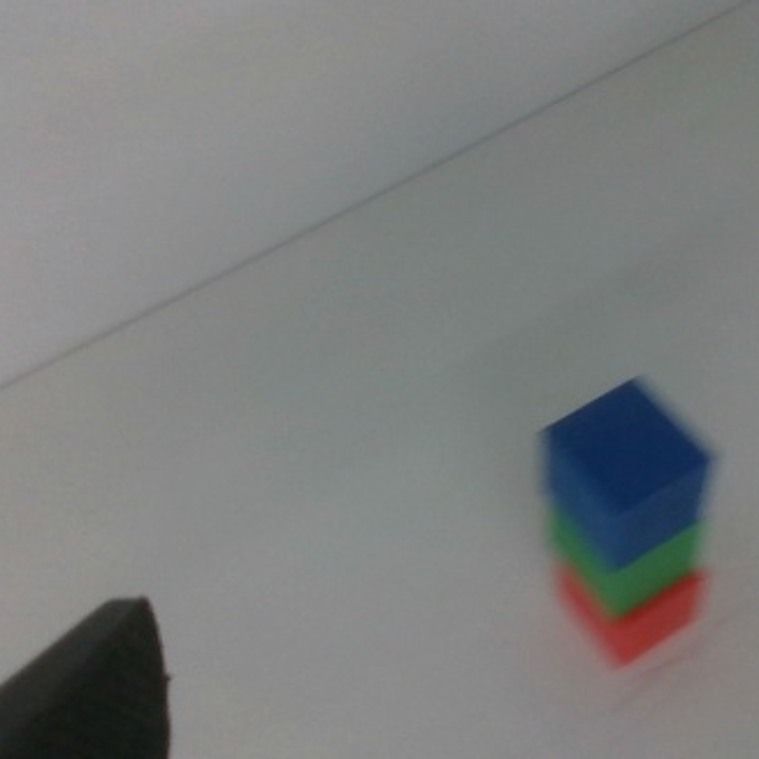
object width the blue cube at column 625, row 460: 6 cm.
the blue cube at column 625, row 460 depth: 42 cm.
